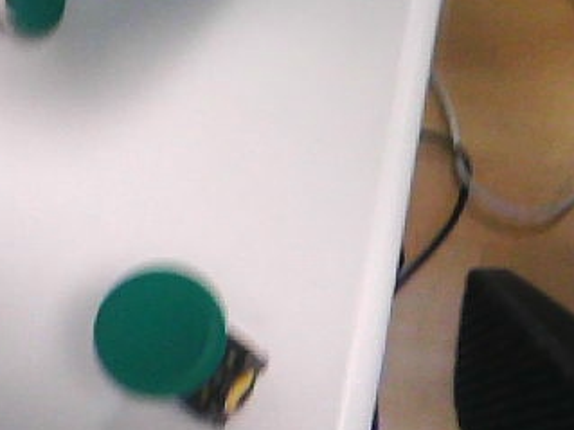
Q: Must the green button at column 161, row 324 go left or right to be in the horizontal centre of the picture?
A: Right
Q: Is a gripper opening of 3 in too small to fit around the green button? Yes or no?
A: No
